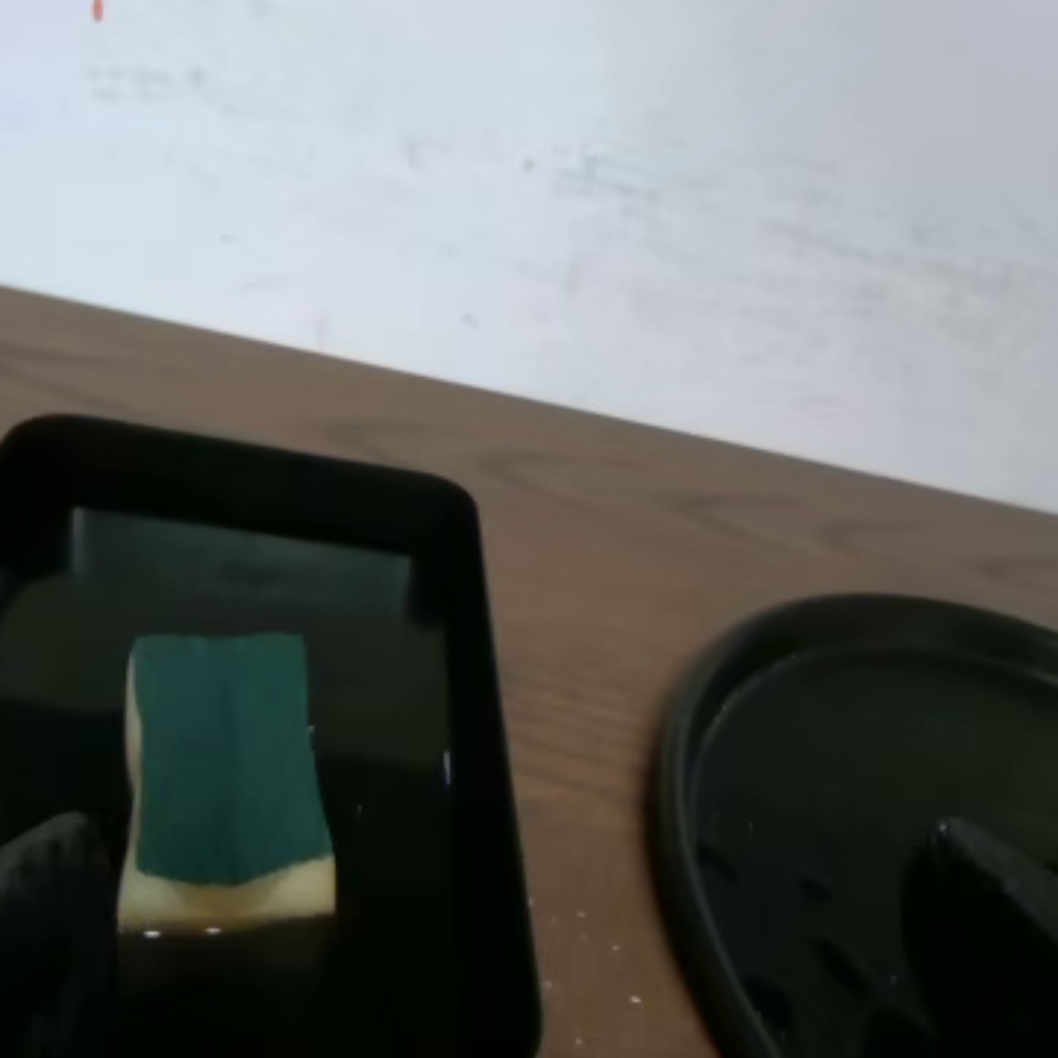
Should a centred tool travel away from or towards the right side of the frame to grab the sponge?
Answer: Away from.
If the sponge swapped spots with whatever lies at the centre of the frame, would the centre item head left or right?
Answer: Left.
